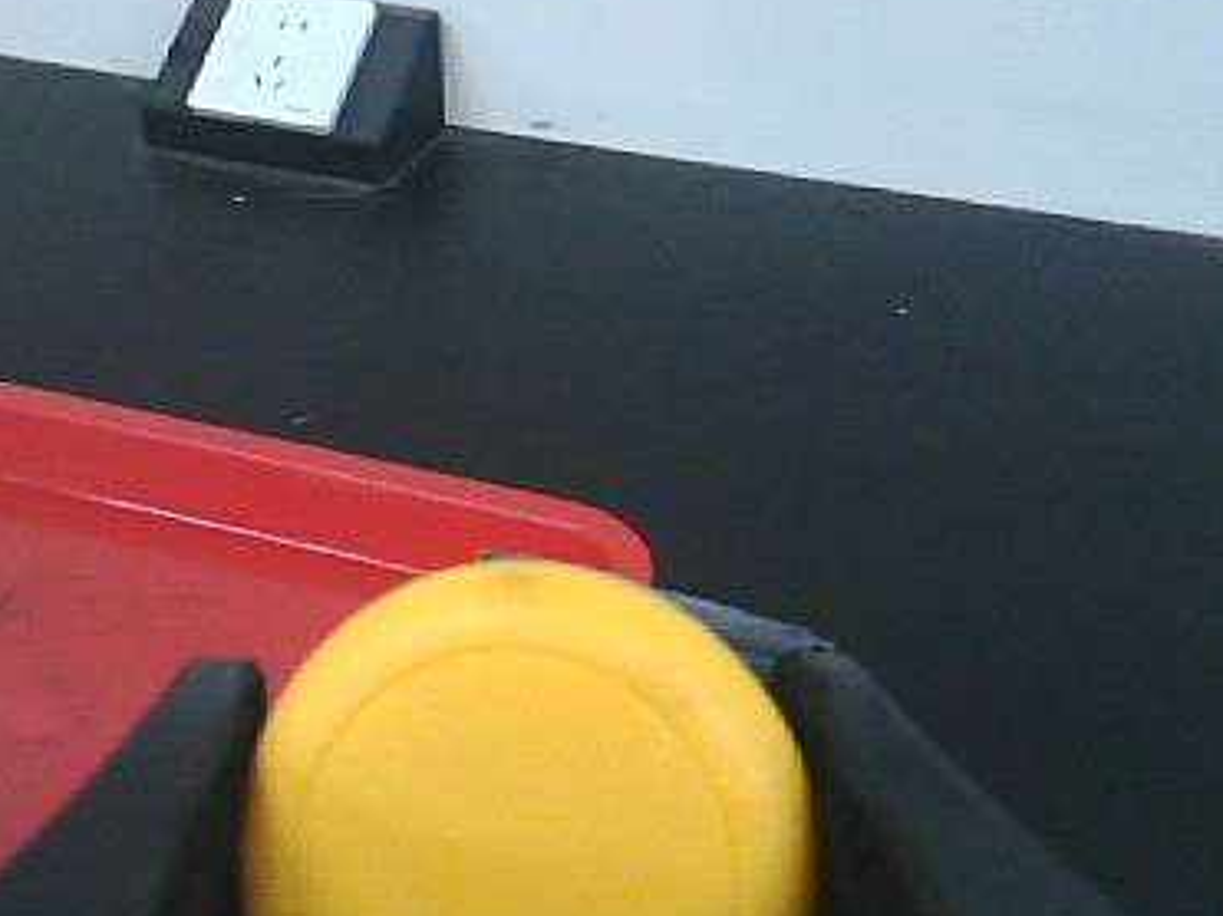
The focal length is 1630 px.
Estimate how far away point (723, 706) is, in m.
0.104
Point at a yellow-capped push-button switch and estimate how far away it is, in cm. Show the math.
Location: (529, 805)
Edge pixels: (248, 871), (812, 871)
Size in pixels = 812 − 248 = 564 px
Real size ≈ 3.6 cm
Distance from the camera = focal length × real size ÷ size in pixels = 1630 × 3.6 ÷ 564 = 10.4 cm
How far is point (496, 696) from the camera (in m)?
0.102
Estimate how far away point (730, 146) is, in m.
0.887
